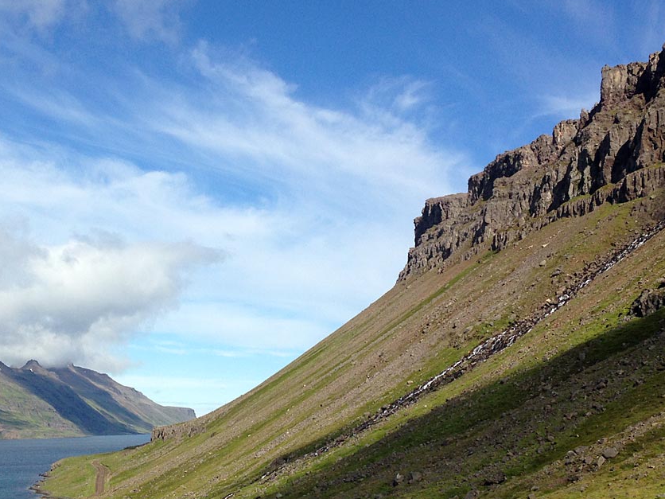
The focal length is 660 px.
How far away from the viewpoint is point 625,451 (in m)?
71.1

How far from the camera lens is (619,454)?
71.4 metres

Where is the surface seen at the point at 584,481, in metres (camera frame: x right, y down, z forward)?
(24.93, 23.12, 68.86)

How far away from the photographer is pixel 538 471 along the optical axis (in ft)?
252

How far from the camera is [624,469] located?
67728 mm

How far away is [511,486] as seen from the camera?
2982 inches

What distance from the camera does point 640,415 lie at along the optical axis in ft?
253

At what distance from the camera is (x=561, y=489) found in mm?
69764

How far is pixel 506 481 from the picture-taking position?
257 ft

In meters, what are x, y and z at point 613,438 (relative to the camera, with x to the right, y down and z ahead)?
(30.24, 20.34, 74.78)

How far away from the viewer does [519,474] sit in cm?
7853
